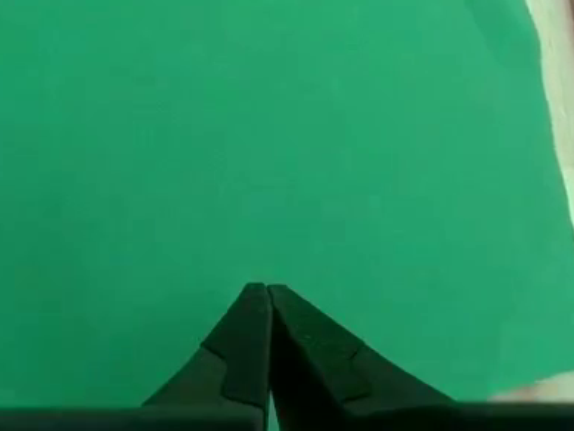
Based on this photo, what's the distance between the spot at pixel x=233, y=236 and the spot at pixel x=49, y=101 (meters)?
0.062 m
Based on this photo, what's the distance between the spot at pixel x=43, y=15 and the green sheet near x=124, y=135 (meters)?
0.038 m
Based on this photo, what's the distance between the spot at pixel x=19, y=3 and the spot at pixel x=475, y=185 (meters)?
0.158 m
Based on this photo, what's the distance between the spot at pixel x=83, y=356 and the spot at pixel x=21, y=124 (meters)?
0.061 m
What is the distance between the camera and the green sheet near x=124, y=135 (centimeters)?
12.7 cm
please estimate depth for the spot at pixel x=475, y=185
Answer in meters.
0.183 m
